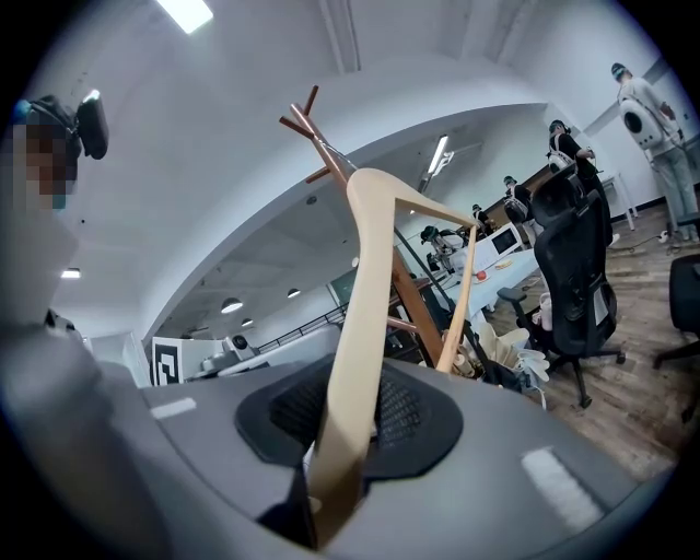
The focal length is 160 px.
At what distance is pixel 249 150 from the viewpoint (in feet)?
4.254

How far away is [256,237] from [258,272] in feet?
6.161

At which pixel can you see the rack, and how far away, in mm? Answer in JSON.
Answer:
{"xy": [421, 312], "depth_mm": 274}

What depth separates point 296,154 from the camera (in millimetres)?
1213

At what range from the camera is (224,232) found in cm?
128.0

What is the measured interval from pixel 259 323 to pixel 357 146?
809.0cm

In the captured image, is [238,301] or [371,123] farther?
[238,301]

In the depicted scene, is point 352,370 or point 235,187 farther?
point 235,187

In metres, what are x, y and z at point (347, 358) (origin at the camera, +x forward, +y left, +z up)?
(0.085, 0.004, -0.045)

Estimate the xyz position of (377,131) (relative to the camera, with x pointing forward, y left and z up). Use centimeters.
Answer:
(111.9, -19.4, 121.5)

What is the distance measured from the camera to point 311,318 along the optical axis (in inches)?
264.21

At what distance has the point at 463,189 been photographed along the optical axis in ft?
13.461

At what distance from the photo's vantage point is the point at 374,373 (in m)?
0.086

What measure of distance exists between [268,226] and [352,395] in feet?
13.920

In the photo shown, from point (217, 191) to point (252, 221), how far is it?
676mm

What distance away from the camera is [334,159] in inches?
12.34

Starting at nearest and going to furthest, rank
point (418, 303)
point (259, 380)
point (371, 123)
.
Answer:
point (259, 380) → point (418, 303) → point (371, 123)

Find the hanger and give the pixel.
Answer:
(366, 328)

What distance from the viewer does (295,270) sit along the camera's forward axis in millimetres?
6291
